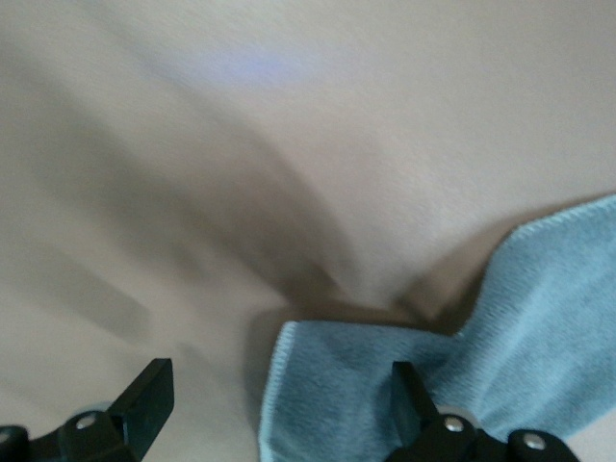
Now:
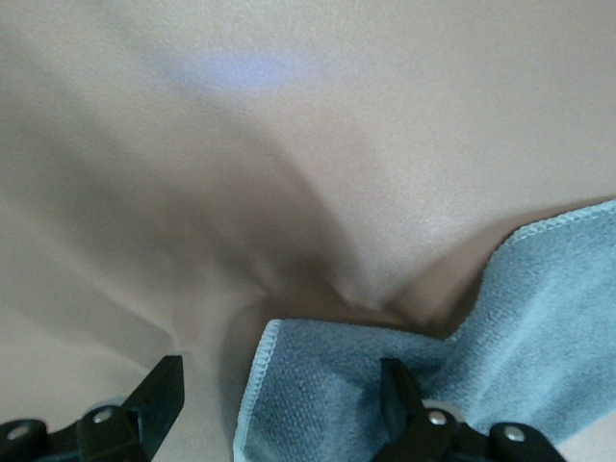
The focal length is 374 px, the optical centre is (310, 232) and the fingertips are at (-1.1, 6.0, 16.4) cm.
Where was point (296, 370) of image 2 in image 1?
[311, 367]
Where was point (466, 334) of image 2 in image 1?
[469, 329]
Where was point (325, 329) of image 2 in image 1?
[337, 329]
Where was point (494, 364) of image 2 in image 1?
[496, 357]
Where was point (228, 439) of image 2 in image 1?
[254, 432]
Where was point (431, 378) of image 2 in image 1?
[438, 372]
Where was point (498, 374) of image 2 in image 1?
[504, 367]
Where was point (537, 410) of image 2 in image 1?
[549, 401]
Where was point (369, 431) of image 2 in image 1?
[383, 423]
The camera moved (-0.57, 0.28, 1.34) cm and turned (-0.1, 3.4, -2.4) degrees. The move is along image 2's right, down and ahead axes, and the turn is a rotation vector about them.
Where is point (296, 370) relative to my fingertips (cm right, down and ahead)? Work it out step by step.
Same point in image 1: (311, 367)
Lens distortion: small
Corrected for the turn = (311, 367) rotated by (0.1, -3.4, 2.4) degrees = (283, 366)
Disparity in x = 283 - 296 = -13 px
Pixels from centre = 283 - 310 = -27 px
Depth = (focal length × move right - pixels from centre × move ahead) / disparity = (374 × (-0.57) - (-27) × 1.34) / (-13) = (-213.18 - (-36.18)) / (-13) = -177 / (-13) = 13.6 cm
Right of the camera = (x - centre x) × depth / focal length = (296 - 310) × 13.6 / 374 = -0.5 cm
Down from the camera = (y - centre y) × depth / focal length = (370 - 232) × 13.6 / 374 = 5.0 cm
Offset = (right, down, depth) - fingertips = (-0.5, 5.0, 13.6) - (-1.1, 6.0, 16.4) = (0.6, -1.0, -2.8) cm
Is that point where the fingertips would close? maybe
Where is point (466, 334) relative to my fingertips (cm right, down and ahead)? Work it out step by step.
Same point in image 1: (469, 329)
Lens distortion: small
Corrected for the turn = (469, 329) rotated by (0.1, -3.4, 2.4) degrees = (439, 332)
Disparity in x = 439 - 466 = -27 px
Pixels from centre = 439 - 310 = 129 px
Depth = (focal length × move right - pixels from centre × move ahead) / disparity = (374 × (-0.57) - 129 × 1.34) / (-27) = (-213.18 - 172.86) / (-27) = -386.04 / (-27) = 14.3 cm
Right of the camera = (x - centre x) × depth / focal length = (466 - 310) × 14.3 / 374 = 6.0 cm
Down from the camera = (y - centre y) × depth / focal length = (334 - 232) × 14.3 / 374 = 3.9 cm
Offset = (right, down, depth) - fingertips = (6.0, 3.9, 14.3) - (-1.1, 6.0, 16.4) = (7.1, -2.1, -2.1) cm
Is that point where the fingertips would close? no
